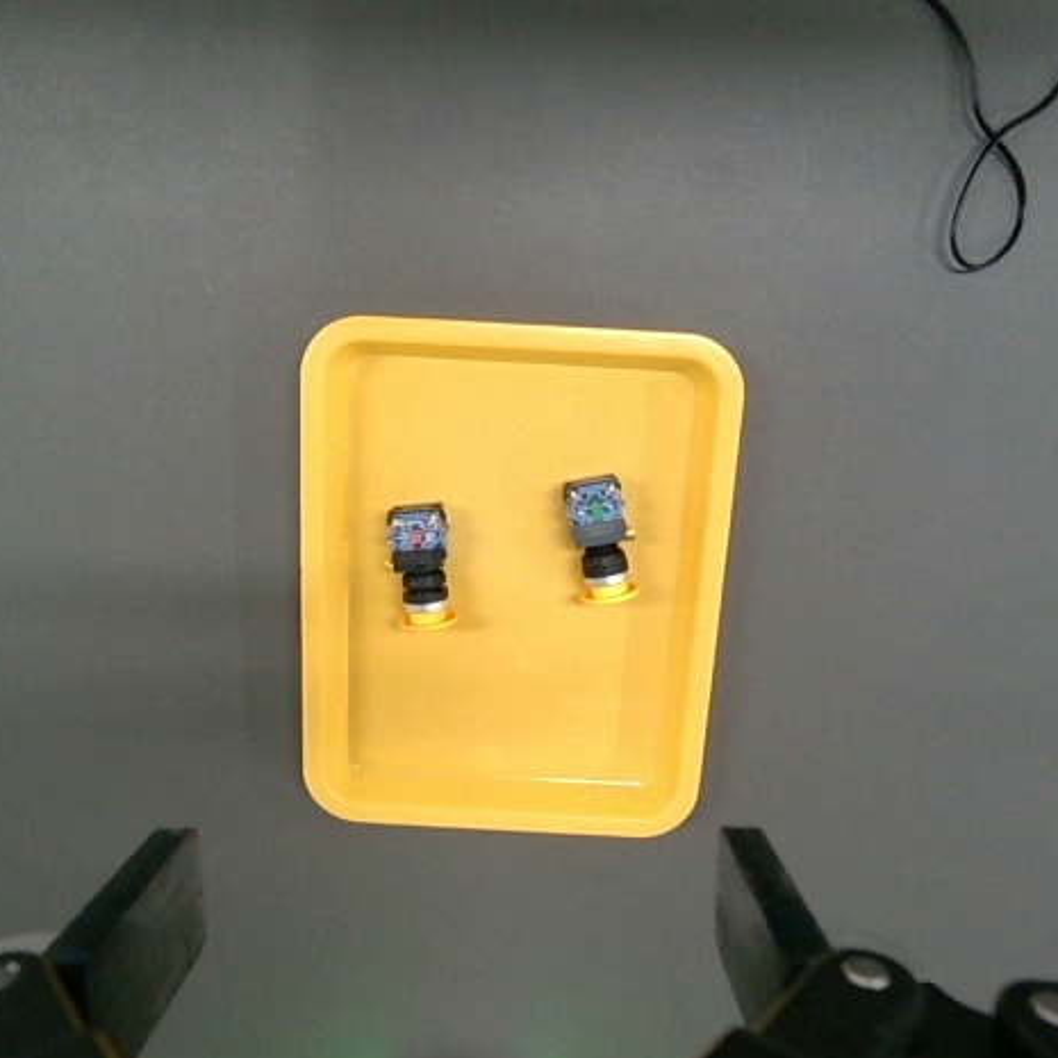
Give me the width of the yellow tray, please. 26.7 cm
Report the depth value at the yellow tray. 55.8 cm
